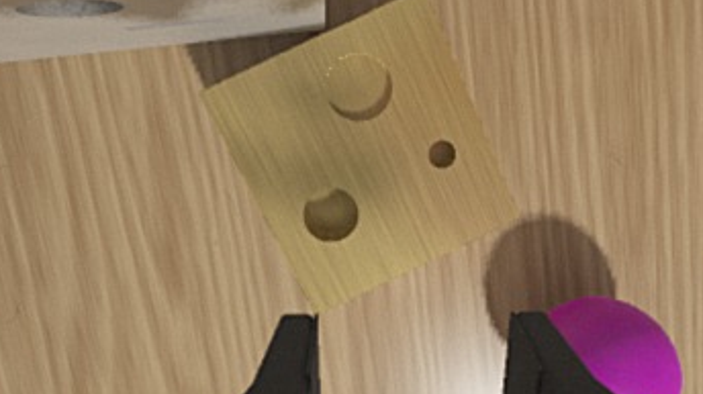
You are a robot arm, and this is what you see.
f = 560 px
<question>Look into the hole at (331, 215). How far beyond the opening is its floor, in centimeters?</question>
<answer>2</answer>
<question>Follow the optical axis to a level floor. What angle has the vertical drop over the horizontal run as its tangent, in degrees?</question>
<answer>80</answer>
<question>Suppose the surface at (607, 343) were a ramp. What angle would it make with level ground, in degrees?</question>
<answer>49</answer>
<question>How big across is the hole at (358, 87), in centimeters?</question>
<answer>3</answer>
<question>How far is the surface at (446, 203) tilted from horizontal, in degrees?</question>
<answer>0</answer>
